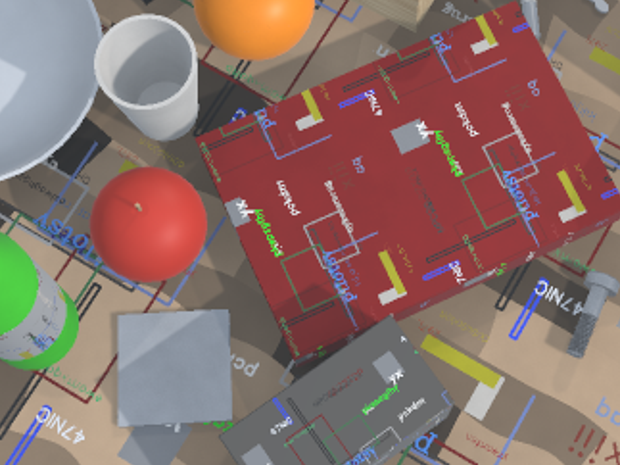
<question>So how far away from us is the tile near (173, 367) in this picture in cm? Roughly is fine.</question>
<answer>About 87 cm</answer>
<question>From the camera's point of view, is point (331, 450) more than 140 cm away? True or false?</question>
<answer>False</answer>
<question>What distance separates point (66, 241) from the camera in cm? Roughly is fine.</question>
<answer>About 90 cm</answer>
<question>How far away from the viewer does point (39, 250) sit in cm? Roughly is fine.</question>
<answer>About 90 cm</answer>
